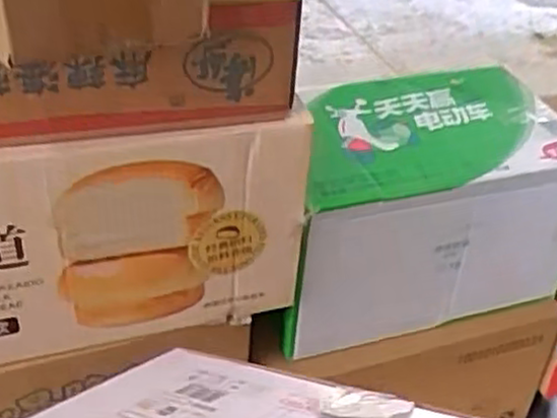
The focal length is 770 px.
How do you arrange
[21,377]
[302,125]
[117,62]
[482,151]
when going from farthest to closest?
1. [482,151]
2. [21,377]
3. [302,125]
4. [117,62]

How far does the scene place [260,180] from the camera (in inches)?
25.09

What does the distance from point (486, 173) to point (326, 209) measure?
0.17m

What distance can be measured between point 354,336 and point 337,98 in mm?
262

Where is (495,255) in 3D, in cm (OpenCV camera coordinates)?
(23.4, 5.0, 82.4)

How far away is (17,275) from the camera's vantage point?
621 mm

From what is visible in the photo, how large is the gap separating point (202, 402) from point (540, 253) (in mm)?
528

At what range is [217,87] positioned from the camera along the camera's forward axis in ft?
1.91

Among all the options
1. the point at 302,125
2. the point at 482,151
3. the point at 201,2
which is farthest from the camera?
the point at 482,151

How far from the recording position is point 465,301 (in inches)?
33.66

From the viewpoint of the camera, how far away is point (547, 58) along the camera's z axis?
130.4 cm

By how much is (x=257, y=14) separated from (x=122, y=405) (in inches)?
10.95

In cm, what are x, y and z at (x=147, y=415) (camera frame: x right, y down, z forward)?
(-7.1, 11.3, 42.4)

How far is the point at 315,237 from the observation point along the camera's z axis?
2.342 feet

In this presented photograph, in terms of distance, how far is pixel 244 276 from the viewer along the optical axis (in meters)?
0.70

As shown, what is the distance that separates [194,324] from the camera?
0.71 meters

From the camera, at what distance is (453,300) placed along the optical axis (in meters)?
0.85

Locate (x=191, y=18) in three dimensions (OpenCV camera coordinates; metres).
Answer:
(-0.052, -0.113, 0.459)

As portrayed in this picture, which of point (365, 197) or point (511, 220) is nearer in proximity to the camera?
point (365, 197)

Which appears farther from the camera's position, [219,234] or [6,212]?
[219,234]

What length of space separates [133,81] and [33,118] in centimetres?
7.5

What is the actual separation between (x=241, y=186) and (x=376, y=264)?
20.3cm

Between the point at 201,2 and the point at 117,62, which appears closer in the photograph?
the point at 201,2
